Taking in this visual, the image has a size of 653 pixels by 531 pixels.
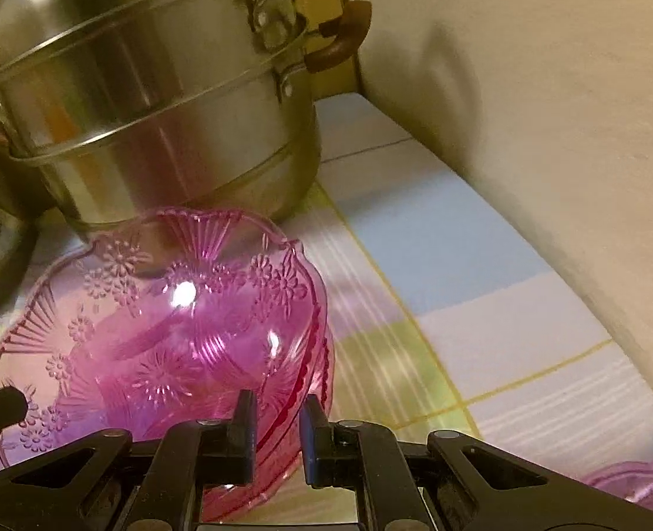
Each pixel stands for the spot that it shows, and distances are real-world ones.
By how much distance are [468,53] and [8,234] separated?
506mm

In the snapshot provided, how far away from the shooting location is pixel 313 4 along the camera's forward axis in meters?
0.488

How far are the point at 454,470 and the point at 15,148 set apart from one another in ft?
1.196

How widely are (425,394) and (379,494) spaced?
0.199 m

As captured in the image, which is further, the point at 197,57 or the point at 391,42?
the point at 391,42

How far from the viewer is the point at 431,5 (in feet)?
1.122

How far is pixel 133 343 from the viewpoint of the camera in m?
0.211

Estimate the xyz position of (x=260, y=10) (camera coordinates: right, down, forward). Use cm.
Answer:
(-3.9, -17.1, 25.6)

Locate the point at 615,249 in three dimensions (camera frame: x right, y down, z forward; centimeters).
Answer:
(19.2, -1.5, 24.6)

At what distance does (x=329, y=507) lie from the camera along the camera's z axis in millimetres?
213

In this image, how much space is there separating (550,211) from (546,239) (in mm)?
25

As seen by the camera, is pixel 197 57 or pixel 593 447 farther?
pixel 197 57

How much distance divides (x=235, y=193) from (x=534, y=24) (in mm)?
251

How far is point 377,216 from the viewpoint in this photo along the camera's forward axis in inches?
14.94

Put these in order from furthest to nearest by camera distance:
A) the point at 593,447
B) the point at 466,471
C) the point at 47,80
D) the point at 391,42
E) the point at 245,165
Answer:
the point at 391,42 > the point at 245,165 > the point at 47,80 > the point at 593,447 > the point at 466,471

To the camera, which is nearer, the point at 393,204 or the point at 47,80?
the point at 47,80

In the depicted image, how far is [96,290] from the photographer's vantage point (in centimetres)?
21.4

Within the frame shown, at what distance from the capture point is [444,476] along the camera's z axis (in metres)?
0.077

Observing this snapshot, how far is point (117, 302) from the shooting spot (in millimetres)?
217

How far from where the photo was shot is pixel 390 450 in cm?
8.2

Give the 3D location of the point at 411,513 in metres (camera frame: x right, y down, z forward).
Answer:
(0.014, 0.038, 0.060)

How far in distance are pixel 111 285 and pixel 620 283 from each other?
318 mm

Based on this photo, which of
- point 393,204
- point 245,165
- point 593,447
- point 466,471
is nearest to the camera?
point 466,471
